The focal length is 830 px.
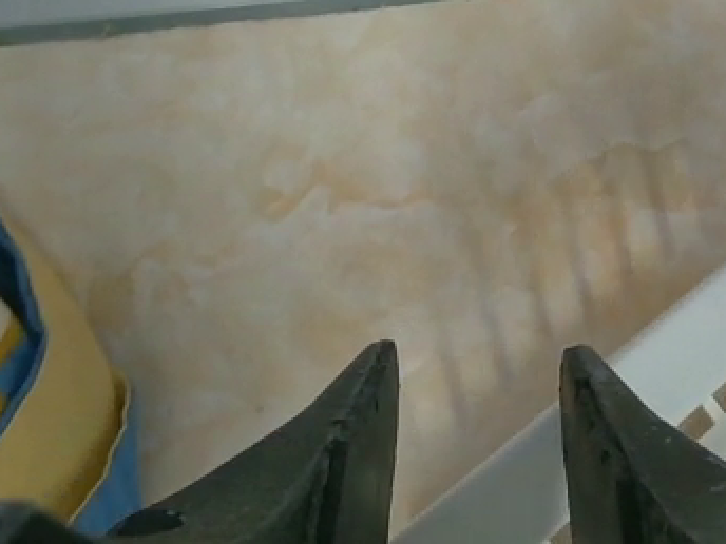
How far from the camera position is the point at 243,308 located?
288 millimetres

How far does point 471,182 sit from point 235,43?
0.320 ft

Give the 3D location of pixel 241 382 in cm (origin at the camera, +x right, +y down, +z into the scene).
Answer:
(-4.0, 3.7, 28.4)

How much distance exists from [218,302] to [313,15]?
0.364 feet

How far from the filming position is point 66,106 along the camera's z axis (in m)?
0.292

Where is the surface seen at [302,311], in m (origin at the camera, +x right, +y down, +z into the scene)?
(-0.020, 0.013, 0.289)

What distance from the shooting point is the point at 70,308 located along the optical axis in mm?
259

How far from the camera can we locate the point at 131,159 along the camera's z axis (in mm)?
292

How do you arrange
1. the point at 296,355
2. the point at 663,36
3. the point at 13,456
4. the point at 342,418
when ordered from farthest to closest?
the point at 663,36
the point at 296,355
the point at 13,456
the point at 342,418

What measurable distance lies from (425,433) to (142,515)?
0.211 metres

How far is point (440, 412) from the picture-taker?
288mm

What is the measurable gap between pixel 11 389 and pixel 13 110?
0.106 m

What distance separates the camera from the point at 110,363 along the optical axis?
11.09 inches

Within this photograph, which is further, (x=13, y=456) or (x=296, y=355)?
(x=296, y=355)

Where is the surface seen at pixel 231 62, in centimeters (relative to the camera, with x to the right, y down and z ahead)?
(-4.6, -7.4, 29.9)

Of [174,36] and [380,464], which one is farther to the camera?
[174,36]

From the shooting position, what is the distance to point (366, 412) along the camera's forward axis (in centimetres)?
11.4

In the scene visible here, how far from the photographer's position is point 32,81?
29.3cm

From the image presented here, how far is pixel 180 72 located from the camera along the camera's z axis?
297 millimetres

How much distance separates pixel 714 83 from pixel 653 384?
0.691 feet

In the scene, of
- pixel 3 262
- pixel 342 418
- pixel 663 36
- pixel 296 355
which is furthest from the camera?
pixel 663 36

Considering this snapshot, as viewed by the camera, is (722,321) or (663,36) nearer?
(722,321)
